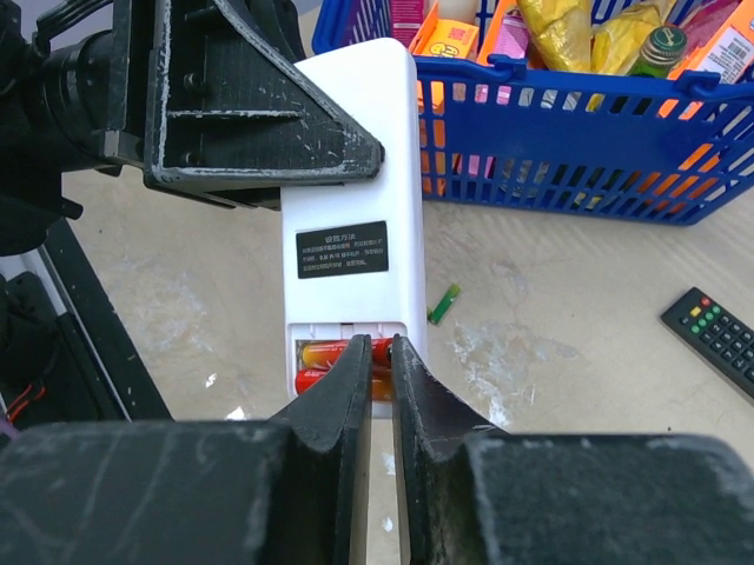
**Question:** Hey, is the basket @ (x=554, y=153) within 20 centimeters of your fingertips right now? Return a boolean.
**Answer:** False

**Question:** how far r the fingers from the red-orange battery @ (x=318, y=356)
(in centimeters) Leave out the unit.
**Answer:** 2.6

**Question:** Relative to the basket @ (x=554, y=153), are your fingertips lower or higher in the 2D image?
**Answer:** Lower

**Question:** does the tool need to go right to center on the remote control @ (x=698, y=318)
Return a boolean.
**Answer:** True

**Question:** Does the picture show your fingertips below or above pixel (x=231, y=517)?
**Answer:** Above

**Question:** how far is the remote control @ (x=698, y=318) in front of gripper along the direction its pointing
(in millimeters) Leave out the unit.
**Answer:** 167

